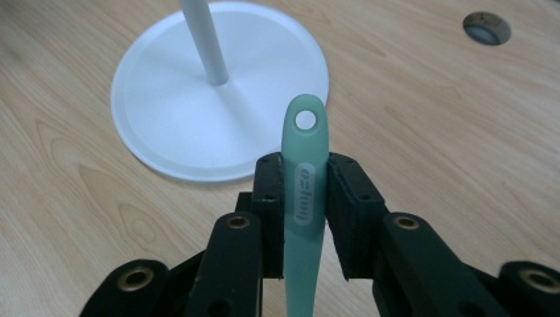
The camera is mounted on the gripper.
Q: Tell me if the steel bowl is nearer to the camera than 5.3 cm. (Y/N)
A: I'd need a view that shows the steel bowl, and this one doesn't.
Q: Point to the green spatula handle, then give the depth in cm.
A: (304, 178), 10.2 cm
